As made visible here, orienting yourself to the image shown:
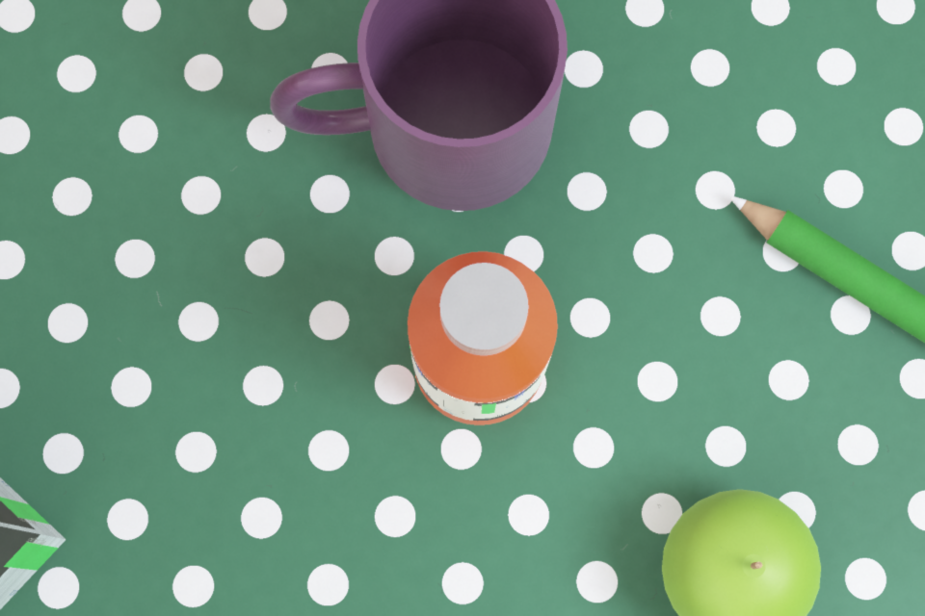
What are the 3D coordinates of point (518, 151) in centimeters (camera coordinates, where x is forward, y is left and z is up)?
(61.4, -2.1, 5.9)

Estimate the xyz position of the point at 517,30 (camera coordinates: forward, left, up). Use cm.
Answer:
(65.2, -2.2, 11.2)

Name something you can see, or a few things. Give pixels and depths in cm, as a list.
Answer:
- bottle [481,336]: 54.9 cm

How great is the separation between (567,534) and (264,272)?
164 mm

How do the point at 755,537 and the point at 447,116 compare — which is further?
the point at 447,116

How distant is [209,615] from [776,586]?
222 mm

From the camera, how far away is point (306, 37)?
27.19 inches

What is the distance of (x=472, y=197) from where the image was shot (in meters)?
0.656

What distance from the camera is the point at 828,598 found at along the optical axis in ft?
2.124

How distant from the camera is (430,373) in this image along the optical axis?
0.581 meters

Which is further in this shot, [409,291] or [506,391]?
[409,291]

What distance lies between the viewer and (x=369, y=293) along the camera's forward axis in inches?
26.37

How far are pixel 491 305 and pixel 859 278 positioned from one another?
184 millimetres

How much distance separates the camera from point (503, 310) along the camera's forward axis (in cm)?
55.1

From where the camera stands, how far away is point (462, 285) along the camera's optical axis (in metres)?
0.552

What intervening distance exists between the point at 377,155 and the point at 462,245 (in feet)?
0.172

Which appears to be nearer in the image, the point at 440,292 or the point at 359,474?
the point at 440,292

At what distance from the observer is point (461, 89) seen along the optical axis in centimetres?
68.2
